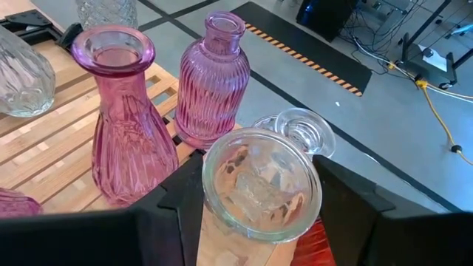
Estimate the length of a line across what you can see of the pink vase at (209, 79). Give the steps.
True span ≈ 6.0 cm
Endpoints: (179, 77), (247, 83)
Apparent span = sqrt((247 - 179)^2 + (83 - 77)^2) = 68 px
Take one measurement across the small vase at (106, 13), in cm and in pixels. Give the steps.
True span ≈ 5.5 cm
Endpoints: (78, 15), (135, 13)
Apparent span = sqrt((135 - 78)^2 + (15 - 13)^2) = 57 px
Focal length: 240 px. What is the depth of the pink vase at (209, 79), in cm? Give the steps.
Distance = focal length * true span / apparent span = 240 * 6.0 / 68 = 21.2 cm
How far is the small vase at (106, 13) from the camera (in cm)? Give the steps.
Distance = focal length * true span / apparent span = 240 * 5.5 / 57 = 23.2 cm
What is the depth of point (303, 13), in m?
2.633
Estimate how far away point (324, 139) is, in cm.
16.8
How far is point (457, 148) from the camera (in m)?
2.001
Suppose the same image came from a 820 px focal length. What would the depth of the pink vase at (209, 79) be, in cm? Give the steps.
Distance = focal length * true span / apparent span = 820 * 6.0 / 68 = 72.4 cm
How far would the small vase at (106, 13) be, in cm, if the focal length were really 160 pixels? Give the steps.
Distance = focal length * true span / apparent span = 160 * 5.5 / 57 = 15.4 cm
